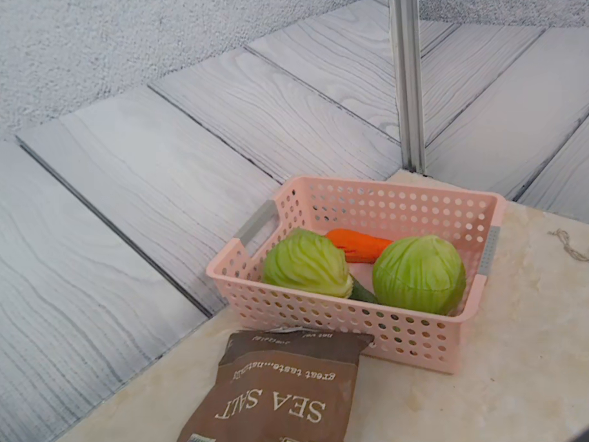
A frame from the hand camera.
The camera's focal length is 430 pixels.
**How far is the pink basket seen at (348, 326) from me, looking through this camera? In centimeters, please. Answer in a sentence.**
Measured from the camera, the pink basket seen at (348, 326) is 40 centimeters away.

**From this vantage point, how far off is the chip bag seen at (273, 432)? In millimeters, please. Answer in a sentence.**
The distance from the camera to the chip bag seen at (273, 432) is 340 millimeters.

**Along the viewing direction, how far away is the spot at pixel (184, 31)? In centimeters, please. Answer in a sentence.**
The depth of the spot at pixel (184, 31) is 68 centimeters.

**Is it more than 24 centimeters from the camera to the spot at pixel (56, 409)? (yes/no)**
yes

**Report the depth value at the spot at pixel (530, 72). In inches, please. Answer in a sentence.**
The camera sees the spot at pixel (530, 72) at a depth of 23 inches.

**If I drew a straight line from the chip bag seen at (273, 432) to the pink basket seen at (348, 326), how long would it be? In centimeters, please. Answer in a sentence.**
A straight line from the chip bag seen at (273, 432) to the pink basket seen at (348, 326) would be 11 centimeters long.

